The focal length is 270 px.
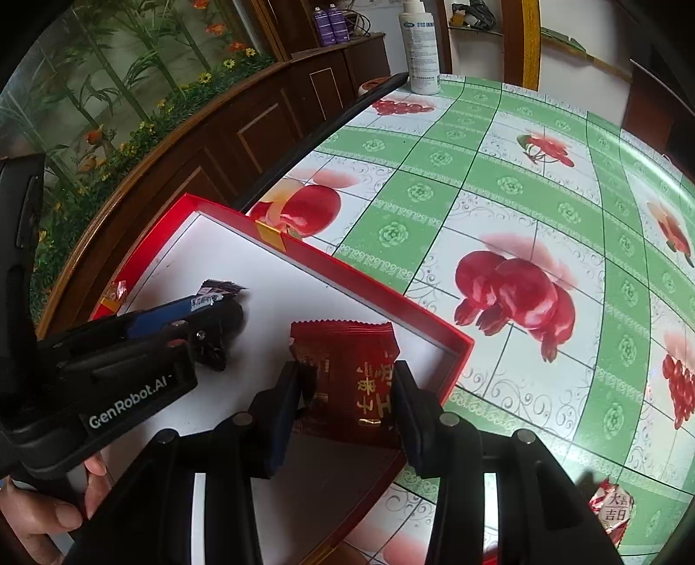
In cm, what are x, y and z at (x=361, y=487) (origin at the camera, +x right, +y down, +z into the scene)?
(0.9, 9.3, 10.9)

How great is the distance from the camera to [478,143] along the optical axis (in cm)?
20.7

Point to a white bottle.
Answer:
(419, 48)

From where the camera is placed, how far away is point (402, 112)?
10.26 inches

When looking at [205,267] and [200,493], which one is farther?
[205,267]

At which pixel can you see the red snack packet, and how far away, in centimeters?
[347, 383], 10.6 centimeters

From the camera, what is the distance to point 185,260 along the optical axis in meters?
0.203

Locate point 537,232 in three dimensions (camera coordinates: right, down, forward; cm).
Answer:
(14.1, -4.9, 15.2)

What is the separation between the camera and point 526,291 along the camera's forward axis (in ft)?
0.449

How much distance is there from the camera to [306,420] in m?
0.106

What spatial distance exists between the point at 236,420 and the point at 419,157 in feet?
0.785

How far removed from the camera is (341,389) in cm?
10.5

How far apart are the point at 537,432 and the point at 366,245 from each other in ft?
0.523

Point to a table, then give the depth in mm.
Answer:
(499, 183), 179 mm

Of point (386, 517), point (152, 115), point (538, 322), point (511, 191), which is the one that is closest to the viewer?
point (386, 517)

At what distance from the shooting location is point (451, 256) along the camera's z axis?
160mm

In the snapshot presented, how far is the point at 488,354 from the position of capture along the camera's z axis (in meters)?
0.128

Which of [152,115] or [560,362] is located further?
[152,115]

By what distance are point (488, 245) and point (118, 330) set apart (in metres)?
0.243

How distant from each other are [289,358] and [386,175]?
16.5 centimetres
